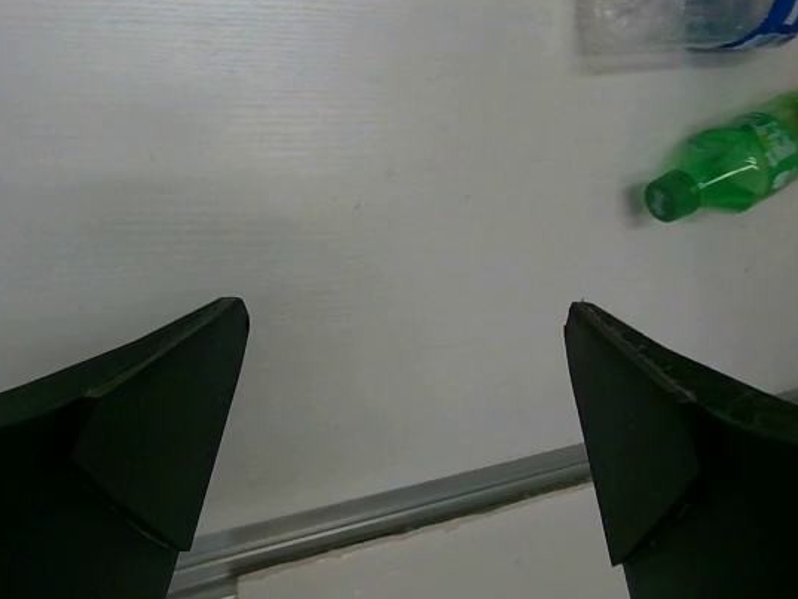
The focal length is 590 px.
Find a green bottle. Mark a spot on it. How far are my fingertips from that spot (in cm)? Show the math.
Where the fingertips would meet: pixel (403, 313), depth ≈ 14.9 cm
Green bottle: pixel (737, 164), depth ≈ 37.1 cm
Forward = object depth - fingertip depth = 37.1 - 14.9 = 22.2 cm
Right of the fingertips ≈ 20.6 cm
Down from the fingertips ≈ -7.0 cm
Straight-line distance = √(forward² + right² + down²) = √(22.2² + 20.6² + (-7.0)²) = 31.1 cm
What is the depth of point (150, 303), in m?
0.292
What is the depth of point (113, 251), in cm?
28.1
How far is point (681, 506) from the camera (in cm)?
8.3
